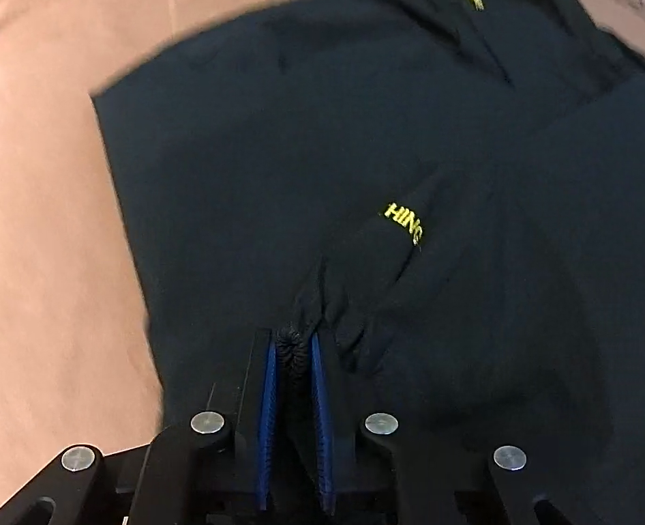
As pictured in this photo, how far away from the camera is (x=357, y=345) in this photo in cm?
16.5

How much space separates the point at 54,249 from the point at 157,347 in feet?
0.268

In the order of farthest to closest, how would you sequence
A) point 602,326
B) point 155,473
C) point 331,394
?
point 602,326 > point 331,394 > point 155,473

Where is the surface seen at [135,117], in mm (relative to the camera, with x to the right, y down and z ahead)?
(-99, -76, 199)

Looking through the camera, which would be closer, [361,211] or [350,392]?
[350,392]

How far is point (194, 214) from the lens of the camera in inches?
6.97

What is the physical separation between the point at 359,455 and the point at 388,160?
156 mm

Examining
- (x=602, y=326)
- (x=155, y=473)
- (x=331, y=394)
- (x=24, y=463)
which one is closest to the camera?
(x=155, y=473)

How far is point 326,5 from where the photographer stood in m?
0.248

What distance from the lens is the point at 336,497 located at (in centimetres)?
7.2

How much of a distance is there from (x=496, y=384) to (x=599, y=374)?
63 millimetres

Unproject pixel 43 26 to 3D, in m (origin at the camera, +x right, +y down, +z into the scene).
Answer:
(-0.226, -0.190, 0.247)

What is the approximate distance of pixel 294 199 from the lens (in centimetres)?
18.7

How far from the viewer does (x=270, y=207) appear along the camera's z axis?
7.24 inches

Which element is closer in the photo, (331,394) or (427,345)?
(331,394)

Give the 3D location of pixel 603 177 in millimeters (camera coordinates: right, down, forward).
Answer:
(181, -49, 221)

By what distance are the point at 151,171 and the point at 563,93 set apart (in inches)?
10.96

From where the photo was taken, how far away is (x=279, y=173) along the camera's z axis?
7.54 inches

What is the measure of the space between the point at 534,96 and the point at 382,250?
17.4 centimetres

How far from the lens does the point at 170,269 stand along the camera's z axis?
168 millimetres

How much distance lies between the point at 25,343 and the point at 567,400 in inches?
10.19

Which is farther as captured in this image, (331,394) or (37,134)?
(37,134)

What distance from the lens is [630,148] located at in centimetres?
23.3
